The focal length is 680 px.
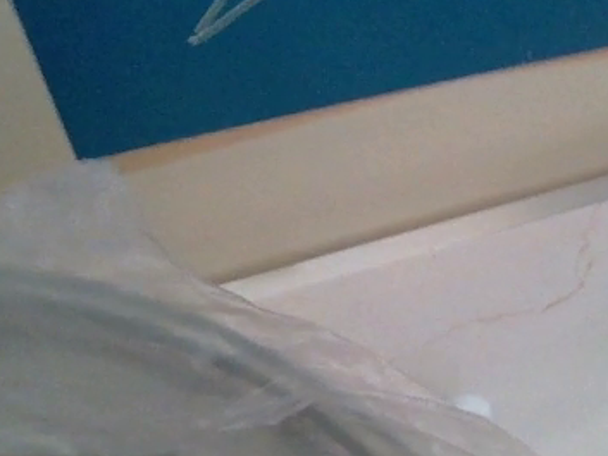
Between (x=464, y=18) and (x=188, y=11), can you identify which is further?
(x=464, y=18)

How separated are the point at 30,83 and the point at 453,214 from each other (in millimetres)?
305

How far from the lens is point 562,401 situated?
1.347ft

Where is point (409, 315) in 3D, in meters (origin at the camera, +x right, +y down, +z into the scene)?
(0.070, 0.058, 0.441)

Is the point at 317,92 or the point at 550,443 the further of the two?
the point at 550,443

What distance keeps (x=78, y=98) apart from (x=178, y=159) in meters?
0.064

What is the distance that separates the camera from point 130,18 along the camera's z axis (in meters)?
0.284

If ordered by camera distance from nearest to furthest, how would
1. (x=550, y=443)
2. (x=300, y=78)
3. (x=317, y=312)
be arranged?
(x=300, y=78), (x=550, y=443), (x=317, y=312)

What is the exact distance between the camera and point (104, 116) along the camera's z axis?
32.1cm

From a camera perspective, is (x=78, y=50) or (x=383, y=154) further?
(x=383, y=154)

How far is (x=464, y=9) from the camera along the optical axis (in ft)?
1.105

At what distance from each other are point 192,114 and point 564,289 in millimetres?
280

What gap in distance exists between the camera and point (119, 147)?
34.0cm

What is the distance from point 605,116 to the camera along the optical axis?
0.463 metres

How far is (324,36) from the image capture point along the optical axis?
0.324 metres

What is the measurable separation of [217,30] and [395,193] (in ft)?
0.626

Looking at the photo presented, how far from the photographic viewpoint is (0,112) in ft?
0.990

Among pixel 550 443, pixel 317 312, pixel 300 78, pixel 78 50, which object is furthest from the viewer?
pixel 317 312

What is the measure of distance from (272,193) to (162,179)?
0.227 ft

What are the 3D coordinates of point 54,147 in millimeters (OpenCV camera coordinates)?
(-112, -36, 326)

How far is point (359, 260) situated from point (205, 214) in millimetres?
119

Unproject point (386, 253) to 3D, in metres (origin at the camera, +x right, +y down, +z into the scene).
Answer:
(0.058, 0.018, 0.474)

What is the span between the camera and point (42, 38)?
27.9cm
